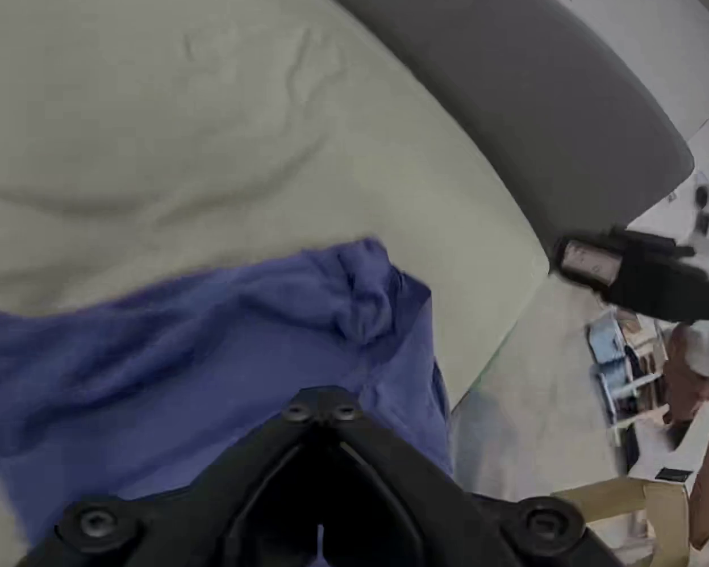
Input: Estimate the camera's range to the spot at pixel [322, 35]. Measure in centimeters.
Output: roughly 59.0 cm
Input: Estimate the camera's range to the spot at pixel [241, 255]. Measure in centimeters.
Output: roughly 22.2 cm
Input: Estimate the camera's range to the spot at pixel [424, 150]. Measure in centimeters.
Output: roughly 55.0 cm
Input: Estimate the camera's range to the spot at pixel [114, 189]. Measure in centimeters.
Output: roughly 17.3 cm
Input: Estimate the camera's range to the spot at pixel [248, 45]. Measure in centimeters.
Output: roughly 37.6 cm
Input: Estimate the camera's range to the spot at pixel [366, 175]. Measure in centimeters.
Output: roughly 38.2 cm
